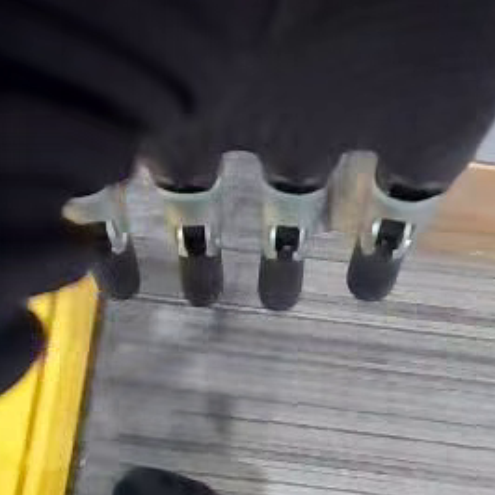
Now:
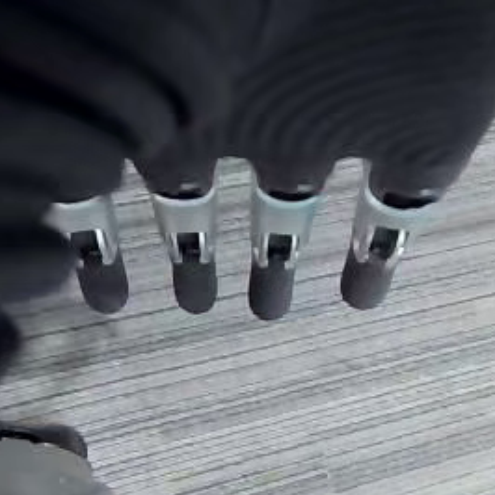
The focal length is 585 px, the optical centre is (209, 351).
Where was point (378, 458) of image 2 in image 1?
out of view
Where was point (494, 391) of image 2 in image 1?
out of view
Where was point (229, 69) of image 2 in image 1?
on the gripper
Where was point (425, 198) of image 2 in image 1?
on the gripper
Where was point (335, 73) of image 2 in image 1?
on the gripper
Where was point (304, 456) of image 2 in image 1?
out of view
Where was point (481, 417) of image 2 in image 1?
out of view
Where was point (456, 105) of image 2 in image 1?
on the gripper
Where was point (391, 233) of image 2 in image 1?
on the gripper
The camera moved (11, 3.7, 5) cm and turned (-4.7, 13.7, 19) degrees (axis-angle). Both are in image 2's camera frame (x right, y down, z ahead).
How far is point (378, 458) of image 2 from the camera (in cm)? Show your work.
Match in image 1: out of view, so can't triangulate
Depth by eye ≈ 63.7 cm
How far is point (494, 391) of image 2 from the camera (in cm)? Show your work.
Match in image 1: out of view, so can't triangulate
Depth by eye ≈ 66.6 cm
